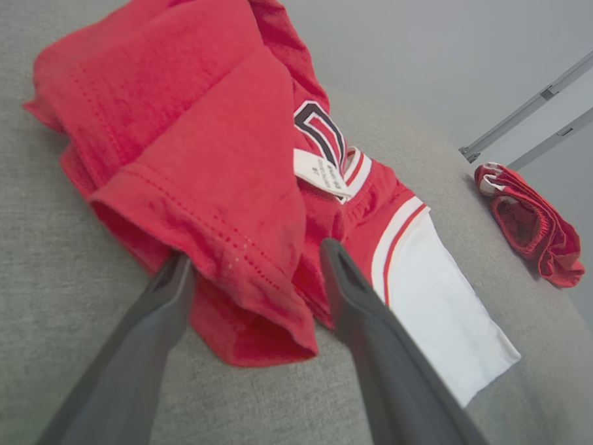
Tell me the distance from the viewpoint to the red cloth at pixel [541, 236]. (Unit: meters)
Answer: Approx. 0.351 m
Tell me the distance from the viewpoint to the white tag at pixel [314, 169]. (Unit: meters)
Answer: Approx. 0.151 m
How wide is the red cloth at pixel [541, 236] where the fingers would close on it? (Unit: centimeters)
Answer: Approx. 5.8 cm
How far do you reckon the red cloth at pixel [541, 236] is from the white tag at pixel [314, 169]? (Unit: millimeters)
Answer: Approx. 349 mm
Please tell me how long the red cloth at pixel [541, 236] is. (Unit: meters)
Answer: Approx. 0.181 m
